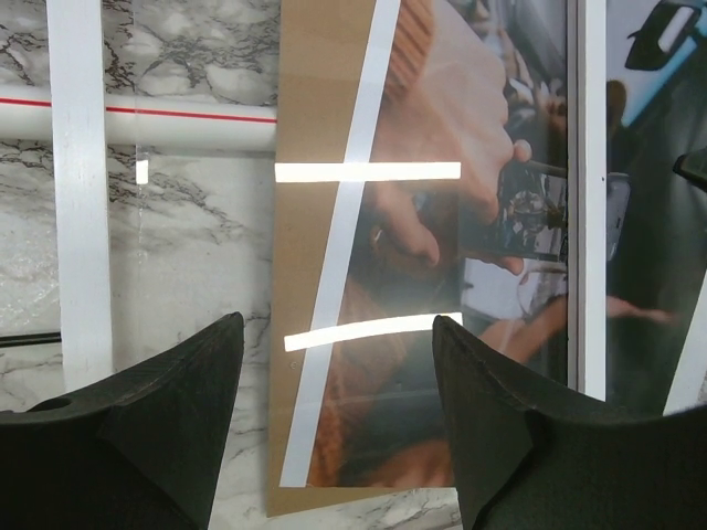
pixel 280,385–the board at 315,276 distance: 67 mm
the board at 315,276/pixel 78,96 farther from lens: The board at 315,276
pixel 592,138 z-depth: 309 mm
pixel 280,385 camera range: 251 mm
depth at pixel 78,241: 196 mm
pixel 134,420 vs pixel 524,337 nearer: Pixel 134,420
